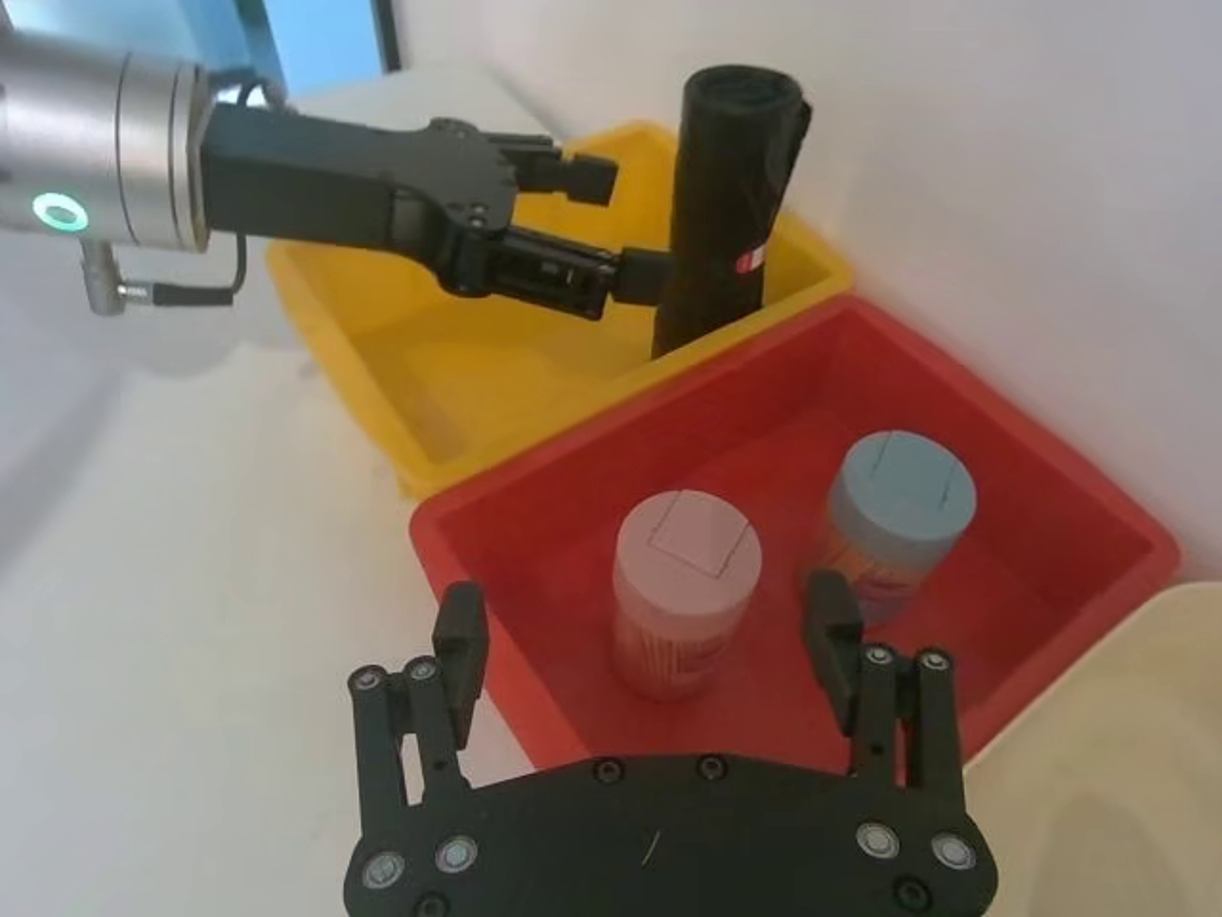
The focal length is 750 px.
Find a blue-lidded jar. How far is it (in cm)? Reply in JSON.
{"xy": [904, 511], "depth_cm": 26.8}
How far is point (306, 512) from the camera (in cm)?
35.1
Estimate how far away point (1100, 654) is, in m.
0.25
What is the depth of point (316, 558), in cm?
33.8
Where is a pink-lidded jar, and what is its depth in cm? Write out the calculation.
Pixel: (686, 583)
Endpoints: (614, 585), (751, 602)
Span in pixels = sqrt((751 - 614)**2 + (602 - 585)**2) = 138 px
Actual span ~ 4.5 cm
Distance = focal length * actual span / span in pixels = 750 * 4.5 / 138 = 24.5 cm
